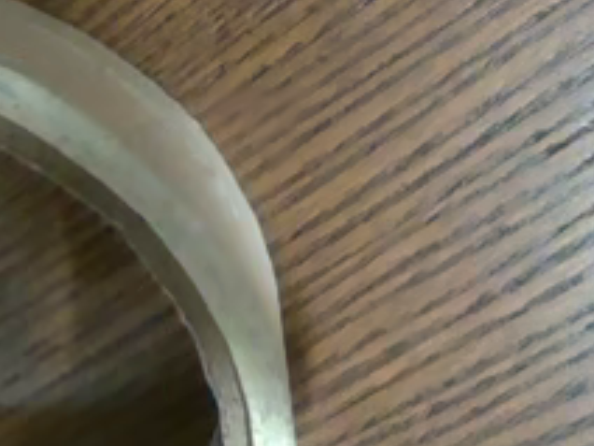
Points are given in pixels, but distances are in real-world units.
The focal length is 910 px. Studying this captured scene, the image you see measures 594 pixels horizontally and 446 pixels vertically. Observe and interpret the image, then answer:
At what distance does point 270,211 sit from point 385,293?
0.017m

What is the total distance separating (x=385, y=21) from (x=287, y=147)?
17mm

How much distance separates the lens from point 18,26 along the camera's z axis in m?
0.085

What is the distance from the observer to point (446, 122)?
0.103m

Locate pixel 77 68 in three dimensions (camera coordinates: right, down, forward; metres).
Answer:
(-0.021, -0.015, 0.084)

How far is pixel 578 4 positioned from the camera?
0.099 meters

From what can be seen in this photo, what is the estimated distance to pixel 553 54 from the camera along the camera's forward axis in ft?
0.332

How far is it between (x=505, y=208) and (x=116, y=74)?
0.155 ft

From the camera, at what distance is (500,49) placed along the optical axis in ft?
0.330

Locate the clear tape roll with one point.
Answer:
(250, 385)

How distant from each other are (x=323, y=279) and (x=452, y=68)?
0.028m

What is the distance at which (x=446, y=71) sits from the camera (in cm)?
10.1

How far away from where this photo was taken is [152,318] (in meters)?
0.109

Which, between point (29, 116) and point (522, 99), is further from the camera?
point (522, 99)

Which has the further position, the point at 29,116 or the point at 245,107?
the point at 245,107

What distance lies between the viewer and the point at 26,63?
7.7cm

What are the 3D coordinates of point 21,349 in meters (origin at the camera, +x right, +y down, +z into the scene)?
(-0.034, 0.016, 0.110)
